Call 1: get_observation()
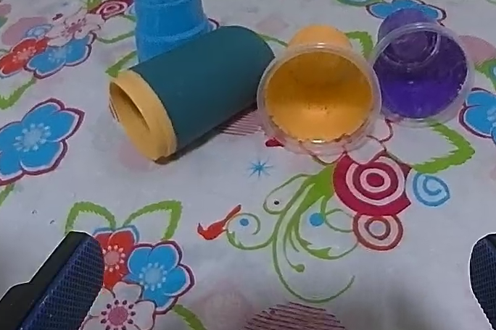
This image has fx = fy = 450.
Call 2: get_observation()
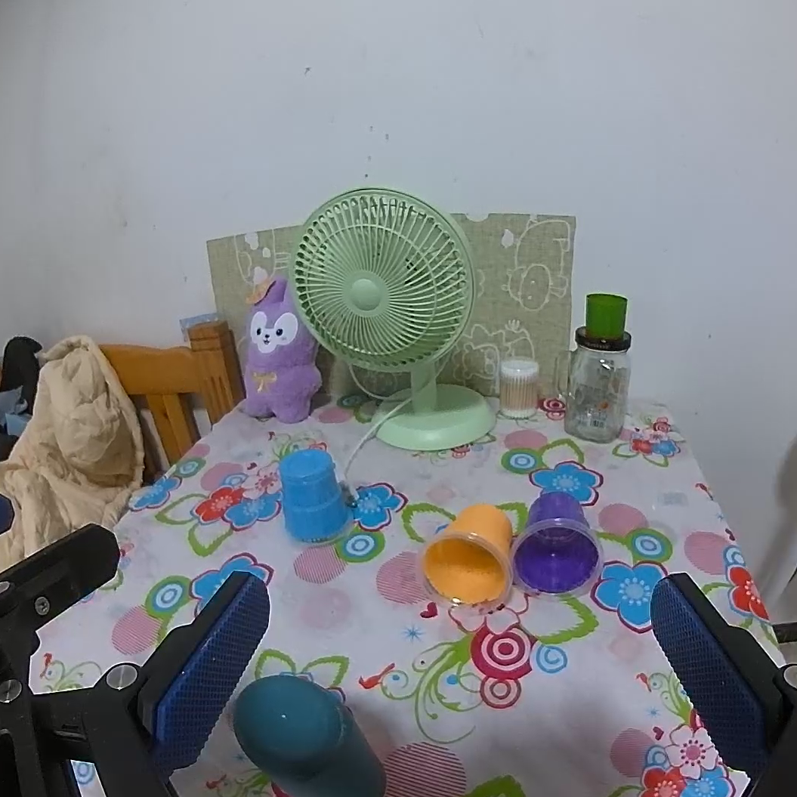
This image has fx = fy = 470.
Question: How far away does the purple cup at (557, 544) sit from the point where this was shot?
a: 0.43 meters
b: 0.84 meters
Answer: a

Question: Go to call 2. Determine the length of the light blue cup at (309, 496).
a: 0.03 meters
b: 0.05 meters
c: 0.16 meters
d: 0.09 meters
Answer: d

